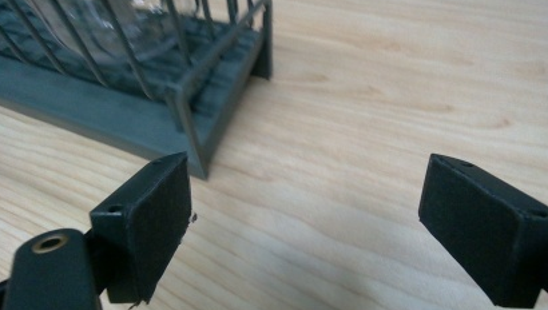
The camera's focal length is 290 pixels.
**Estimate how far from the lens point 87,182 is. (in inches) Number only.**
6.3

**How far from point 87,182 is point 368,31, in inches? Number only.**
9.3

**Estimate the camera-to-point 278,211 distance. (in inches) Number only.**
5.7

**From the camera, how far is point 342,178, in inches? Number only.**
6.1

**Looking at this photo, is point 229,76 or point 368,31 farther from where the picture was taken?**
point 368,31

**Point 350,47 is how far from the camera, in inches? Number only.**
9.1

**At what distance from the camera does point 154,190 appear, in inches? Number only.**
2.8

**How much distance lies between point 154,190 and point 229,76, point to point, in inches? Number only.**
4.2

